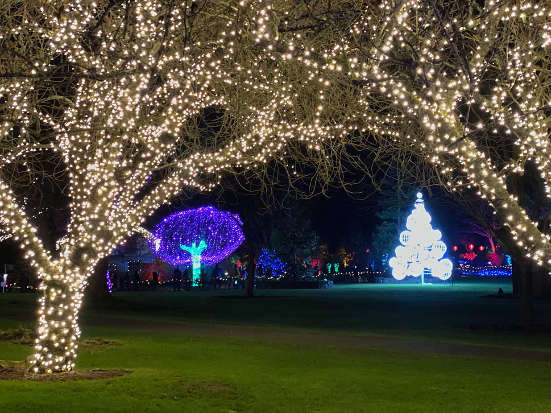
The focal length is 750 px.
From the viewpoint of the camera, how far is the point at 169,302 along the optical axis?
34405mm

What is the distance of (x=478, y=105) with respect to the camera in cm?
1682

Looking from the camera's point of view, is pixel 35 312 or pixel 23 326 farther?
pixel 35 312

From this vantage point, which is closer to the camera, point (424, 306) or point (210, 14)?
point (210, 14)

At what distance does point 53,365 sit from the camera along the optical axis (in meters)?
12.1

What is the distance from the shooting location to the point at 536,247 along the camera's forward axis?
28.5ft

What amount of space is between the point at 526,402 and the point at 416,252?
51702 millimetres

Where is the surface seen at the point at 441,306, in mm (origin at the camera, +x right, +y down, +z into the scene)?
(7623, 4579, 34410)

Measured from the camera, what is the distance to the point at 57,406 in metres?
9.50

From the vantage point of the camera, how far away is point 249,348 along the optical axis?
16.5m

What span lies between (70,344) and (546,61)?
8422 mm

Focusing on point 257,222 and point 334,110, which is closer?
point 334,110

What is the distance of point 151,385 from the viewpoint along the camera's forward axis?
35.9 feet

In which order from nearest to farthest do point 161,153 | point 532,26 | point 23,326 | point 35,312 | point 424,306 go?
1. point 532,26
2. point 161,153
3. point 23,326
4. point 35,312
5. point 424,306

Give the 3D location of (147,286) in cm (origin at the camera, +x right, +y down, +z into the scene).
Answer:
(-836, 521, 4963)

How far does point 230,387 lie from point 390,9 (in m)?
5.78

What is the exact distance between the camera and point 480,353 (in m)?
16.5

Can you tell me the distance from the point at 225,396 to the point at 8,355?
6351mm

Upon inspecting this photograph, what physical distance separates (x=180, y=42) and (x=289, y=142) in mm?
3525

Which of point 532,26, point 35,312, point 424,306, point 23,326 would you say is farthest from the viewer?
point 424,306

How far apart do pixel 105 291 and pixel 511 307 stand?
1796 centimetres

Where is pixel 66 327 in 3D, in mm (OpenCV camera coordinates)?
(-3350, 1941, 12207)

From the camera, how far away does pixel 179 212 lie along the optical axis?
150 ft
